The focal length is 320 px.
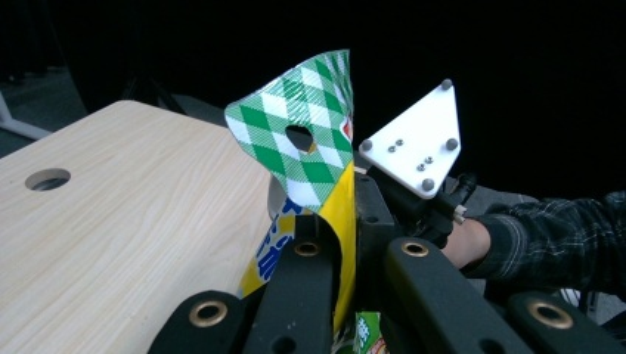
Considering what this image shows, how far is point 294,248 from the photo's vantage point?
0.074 m

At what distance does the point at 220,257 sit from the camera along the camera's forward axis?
38.7 cm

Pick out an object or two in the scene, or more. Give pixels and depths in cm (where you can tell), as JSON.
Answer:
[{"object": "yellow film", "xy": [343, 221]}, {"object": "plaid sleeve", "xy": [554, 238], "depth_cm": 32.0}]

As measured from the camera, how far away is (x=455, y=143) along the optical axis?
182 millimetres

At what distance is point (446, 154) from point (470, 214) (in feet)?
5.228

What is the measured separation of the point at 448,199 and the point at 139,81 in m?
1.623

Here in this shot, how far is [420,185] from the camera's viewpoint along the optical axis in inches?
7.01

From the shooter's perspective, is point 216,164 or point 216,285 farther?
point 216,164

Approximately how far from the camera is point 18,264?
0.335 m

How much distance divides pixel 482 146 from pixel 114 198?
1329 millimetres

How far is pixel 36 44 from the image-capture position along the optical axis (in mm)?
1911

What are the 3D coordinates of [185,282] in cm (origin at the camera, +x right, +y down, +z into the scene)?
(-14.0, 11.7, 35.2)

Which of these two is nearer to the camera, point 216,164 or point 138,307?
point 138,307

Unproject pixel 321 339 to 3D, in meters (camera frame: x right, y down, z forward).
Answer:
(0.001, 0.025, 0.049)

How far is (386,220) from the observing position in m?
0.083

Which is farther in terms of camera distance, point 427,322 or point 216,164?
point 216,164

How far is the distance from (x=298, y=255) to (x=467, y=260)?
0.823 ft

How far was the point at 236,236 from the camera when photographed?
41.6cm
